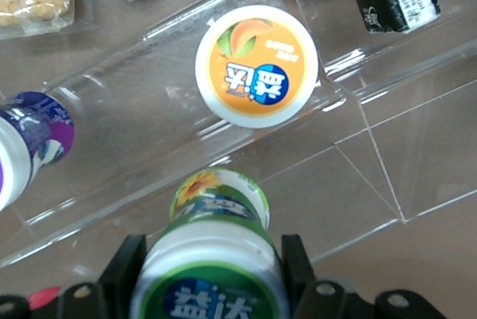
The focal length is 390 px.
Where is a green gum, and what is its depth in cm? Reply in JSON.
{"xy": [210, 282], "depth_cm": 12.2}
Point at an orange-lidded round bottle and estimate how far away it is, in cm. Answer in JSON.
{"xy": [254, 67], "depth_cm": 17.2}
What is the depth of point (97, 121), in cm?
34.7
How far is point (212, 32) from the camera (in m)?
0.171
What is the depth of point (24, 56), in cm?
33.7
